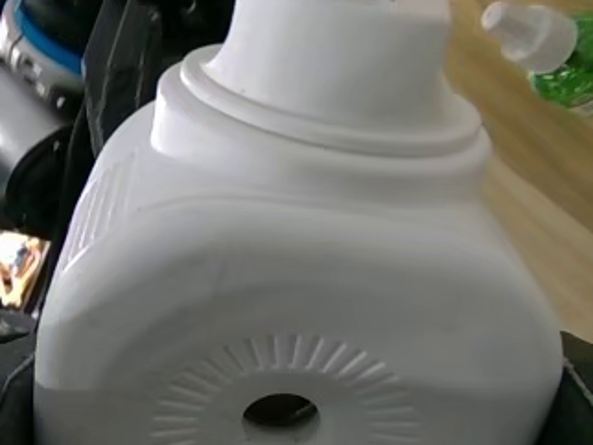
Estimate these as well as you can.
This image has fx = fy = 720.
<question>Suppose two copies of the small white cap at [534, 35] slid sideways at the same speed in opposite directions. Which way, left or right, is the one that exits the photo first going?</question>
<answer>right</answer>
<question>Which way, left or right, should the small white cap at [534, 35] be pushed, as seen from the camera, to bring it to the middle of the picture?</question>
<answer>left</answer>
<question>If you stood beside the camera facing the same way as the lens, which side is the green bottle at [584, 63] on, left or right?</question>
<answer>right</answer>
